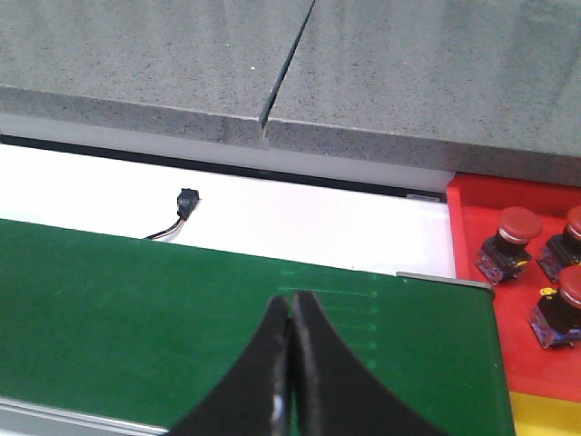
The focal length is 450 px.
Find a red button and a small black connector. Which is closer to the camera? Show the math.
Red button: at (521, 224), depth ≈ 40.2 cm
Small black connector: at (188, 199), depth ≈ 51.4 cm
Comparison: 40.2 < 51.4
Answer: red button
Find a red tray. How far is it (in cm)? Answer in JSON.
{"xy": [547, 372], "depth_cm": 38.5}
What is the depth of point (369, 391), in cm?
7.1
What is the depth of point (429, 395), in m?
0.304
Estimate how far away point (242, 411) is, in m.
0.067
